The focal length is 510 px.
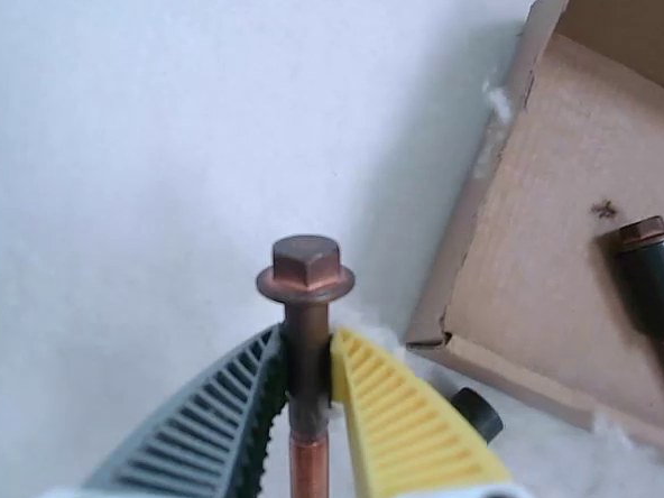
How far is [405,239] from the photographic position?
203 millimetres

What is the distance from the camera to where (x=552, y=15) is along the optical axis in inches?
7.53

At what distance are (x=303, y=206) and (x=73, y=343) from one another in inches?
3.74

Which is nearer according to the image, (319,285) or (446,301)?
(319,285)

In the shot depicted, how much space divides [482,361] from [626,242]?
101mm

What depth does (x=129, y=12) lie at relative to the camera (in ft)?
0.689

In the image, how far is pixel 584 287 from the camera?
207 millimetres

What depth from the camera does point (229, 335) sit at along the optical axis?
0.594 ft

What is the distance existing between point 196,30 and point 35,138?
78 millimetres

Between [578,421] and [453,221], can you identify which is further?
[453,221]

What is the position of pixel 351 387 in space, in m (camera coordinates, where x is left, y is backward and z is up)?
(-0.004, -0.104, -0.029)

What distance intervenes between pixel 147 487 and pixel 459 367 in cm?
12.0

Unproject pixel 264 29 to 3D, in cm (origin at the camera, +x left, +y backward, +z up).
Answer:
(2.9, -21.8, 9.4)

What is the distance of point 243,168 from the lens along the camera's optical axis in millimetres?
200

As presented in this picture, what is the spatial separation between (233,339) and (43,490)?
7.5 centimetres

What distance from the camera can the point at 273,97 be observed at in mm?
210

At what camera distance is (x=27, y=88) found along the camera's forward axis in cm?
19.4

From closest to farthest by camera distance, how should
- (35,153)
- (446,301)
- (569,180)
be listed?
(446,301) → (35,153) → (569,180)

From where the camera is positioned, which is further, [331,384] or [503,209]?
[503,209]

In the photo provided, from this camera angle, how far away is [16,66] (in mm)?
196

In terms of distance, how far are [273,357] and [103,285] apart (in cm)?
9.5

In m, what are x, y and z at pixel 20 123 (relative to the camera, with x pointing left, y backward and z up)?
(0.117, -0.190, 0.047)

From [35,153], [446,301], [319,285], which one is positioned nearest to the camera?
[319,285]
